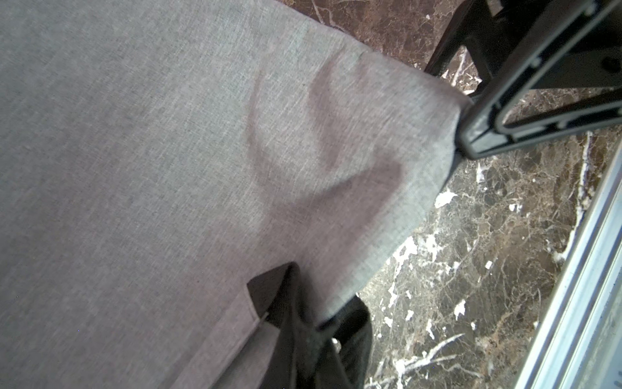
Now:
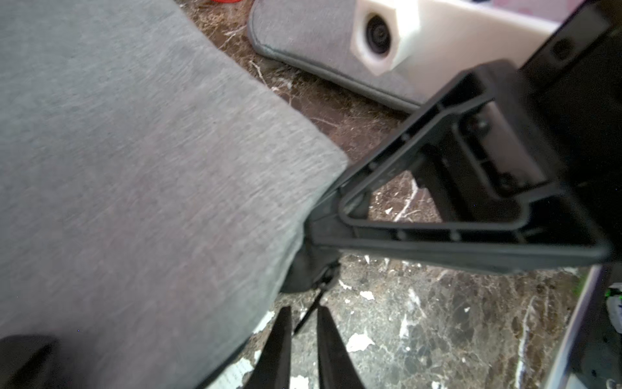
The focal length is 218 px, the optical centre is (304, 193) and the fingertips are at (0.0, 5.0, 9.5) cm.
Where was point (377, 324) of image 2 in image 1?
[456, 180]
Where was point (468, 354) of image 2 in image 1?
[537, 174]
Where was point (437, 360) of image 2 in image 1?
[511, 188]
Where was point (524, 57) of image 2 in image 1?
out of view
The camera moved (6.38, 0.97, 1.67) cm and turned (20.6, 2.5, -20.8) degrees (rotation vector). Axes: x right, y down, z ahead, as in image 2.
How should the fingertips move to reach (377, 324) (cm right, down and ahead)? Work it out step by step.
In image 1: (456, 180)
Lens distortion: small
With the camera's turn undone = (456, 180) rotated by (-20.6, -2.5, 20.8) degrees = (435, 316)
Shift in x = 435 − 377 = 58 px
Pixels from centre = 435 − 304 = 131 px
Depth = (focal length × move right − pixels from centre × move ahead) ÷ shift = (218 × 6.38 − 131 × 1.67) ÷ 58 = (1390.84 − 218.77) ÷ 58 = 1172.07 ÷ 58 = 20.2 cm
Right of the camera ≈ 6.7 cm
Down from the camera ≈ 11.4 cm
Offset = (right, down, depth) − fingertips = (6.7, 11.4, 20.2) − (0.0, 5.0, 9.5) = (6.7, 6.4, 10.7) cm
Between the fingers? no
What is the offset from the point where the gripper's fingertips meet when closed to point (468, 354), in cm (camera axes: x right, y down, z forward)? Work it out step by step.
In image 1: (537, 174)
Lens distortion: small
With the camera's turn undone = (537, 174) rotated by (-20.6, -2.5, 20.8) degrees = (517, 341)
Shift in x = 517 − 468 = 49 px
Pixels from centre = 517 − 304 = 213 px
Depth = (focal length × move right − pixels from centre × move ahead) ÷ shift = (218 × 6.38 − 213 × 1.67) ÷ 49 = (1390.84 − 355.71) ÷ 49 = 1035.13 ÷ 49 = 21.1 cm
Right of the camera ≈ 16.0 cm
Down from the camera ≈ 14.7 cm
Offset = (right, down, depth) − fingertips = (16.0, 14.7, 21.1) − (0.0, 5.0, 9.5) = (16.0, 9.7, 11.6) cm
Between the fingers? no
